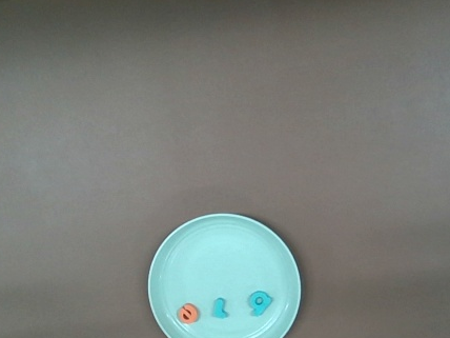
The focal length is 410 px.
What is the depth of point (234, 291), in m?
0.548
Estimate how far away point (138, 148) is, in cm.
53.7
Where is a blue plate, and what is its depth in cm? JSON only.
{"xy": [223, 283], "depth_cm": 54.8}
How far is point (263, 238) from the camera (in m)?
0.532
